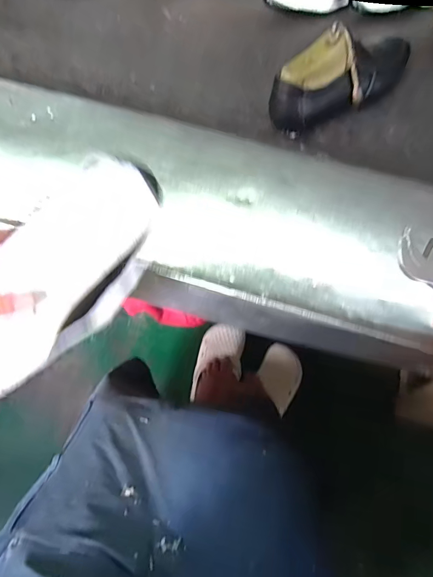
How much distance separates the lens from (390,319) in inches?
16.75

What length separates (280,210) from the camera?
48.0 centimetres

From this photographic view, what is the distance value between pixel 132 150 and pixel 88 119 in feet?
0.302

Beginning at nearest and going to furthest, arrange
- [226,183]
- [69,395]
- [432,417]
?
1. [226,183]
2. [432,417]
3. [69,395]

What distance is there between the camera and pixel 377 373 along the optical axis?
1.028 meters

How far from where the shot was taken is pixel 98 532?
1.545ft

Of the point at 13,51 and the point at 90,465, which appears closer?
the point at 90,465

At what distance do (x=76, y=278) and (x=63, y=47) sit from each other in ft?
1.701

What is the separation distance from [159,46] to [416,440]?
3.192 ft

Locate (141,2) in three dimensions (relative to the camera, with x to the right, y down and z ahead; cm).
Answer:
(-13.4, -50.9, 71.1)

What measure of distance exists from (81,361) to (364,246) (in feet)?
2.731

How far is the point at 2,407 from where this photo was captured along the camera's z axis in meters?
0.994

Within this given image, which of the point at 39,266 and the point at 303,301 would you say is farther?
the point at 303,301

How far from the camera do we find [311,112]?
565 millimetres

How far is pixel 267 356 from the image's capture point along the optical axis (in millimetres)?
1033

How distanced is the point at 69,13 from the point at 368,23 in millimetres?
524

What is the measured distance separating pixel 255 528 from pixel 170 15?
80.8cm

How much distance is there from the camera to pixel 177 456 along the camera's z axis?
1.809 feet

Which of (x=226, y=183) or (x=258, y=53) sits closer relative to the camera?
(x=226, y=183)

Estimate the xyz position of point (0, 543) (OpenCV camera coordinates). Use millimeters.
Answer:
(-252, 298, 467)

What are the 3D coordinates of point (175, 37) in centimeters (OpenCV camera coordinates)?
(-6.9, -42.5, 67.6)

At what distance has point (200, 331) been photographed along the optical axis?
43.61 inches

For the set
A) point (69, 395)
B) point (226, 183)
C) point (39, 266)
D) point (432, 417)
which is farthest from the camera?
point (69, 395)
